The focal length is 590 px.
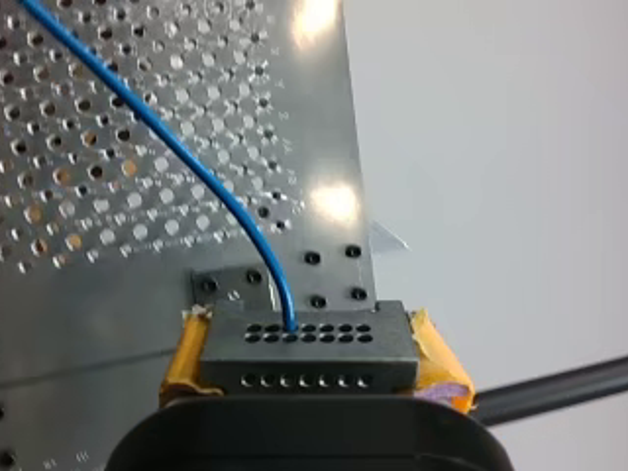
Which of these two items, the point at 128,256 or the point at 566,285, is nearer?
the point at 128,256

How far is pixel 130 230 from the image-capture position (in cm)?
37.0

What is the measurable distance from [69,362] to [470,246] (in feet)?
1.00

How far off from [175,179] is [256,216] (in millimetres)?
57

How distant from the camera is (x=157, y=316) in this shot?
0.38 meters

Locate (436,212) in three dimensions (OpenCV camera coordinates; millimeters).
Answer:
(94, -17, 458)

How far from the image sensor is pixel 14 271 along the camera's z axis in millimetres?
354

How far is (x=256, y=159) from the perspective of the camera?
1.271ft

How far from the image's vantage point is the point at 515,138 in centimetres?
47.2

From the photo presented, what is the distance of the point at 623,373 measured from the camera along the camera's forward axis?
0.51 m

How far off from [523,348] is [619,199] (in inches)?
5.83

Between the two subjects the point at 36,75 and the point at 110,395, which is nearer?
the point at 36,75

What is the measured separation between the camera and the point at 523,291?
488mm

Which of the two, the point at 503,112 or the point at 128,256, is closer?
the point at 128,256

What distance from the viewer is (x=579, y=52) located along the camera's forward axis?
484 millimetres

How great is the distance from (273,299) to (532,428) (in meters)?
0.26

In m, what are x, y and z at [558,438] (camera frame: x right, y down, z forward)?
(0.204, 0.170, 0.496)
